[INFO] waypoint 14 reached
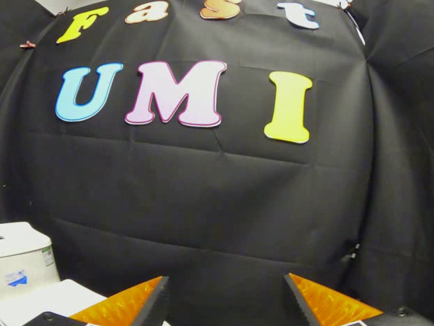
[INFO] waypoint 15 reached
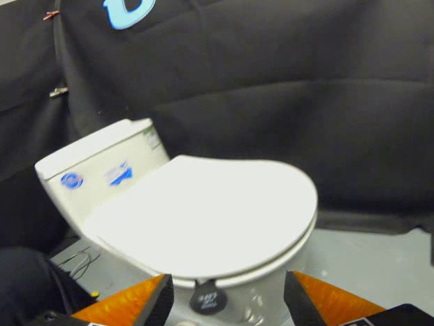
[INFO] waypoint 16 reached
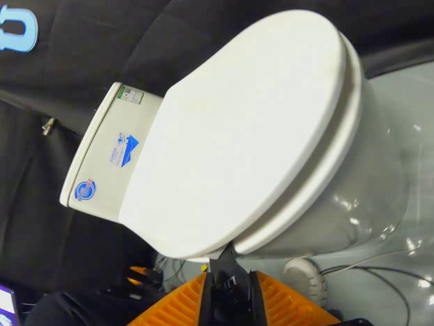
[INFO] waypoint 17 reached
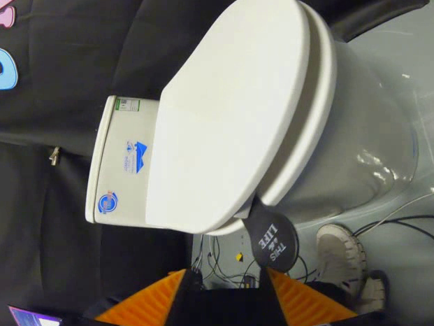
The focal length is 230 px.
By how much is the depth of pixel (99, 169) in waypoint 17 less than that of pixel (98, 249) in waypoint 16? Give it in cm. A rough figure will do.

68 cm

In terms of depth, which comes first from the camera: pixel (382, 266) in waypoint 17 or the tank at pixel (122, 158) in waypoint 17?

Pixel (382, 266) in waypoint 17

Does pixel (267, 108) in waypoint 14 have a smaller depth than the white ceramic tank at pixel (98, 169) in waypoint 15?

No

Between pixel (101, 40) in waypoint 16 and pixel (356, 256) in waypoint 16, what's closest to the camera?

Pixel (356, 256) in waypoint 16

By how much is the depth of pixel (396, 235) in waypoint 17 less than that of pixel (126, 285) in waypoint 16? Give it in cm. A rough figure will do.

93 cm

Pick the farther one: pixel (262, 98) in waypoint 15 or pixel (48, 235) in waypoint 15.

Pixel (48, 235) in waypoint 15

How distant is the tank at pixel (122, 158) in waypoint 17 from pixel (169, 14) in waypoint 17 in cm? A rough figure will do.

45 cm

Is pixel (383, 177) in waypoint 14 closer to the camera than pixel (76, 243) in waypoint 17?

Yes

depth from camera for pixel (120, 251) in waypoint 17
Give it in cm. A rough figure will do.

124 cm

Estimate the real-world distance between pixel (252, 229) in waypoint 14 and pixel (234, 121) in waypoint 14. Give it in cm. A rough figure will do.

42 cm

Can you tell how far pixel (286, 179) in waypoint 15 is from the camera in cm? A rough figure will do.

40 cm

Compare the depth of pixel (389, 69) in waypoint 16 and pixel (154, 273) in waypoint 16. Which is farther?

Pixel (154, 273) in waypoint 16

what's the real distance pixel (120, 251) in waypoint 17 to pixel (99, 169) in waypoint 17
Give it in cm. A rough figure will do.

100 cm

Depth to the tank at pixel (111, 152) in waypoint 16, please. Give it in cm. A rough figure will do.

52 cm

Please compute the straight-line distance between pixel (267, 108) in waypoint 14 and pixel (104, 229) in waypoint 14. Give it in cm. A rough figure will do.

77 cm

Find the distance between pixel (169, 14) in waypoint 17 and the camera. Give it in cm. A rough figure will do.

46 cm

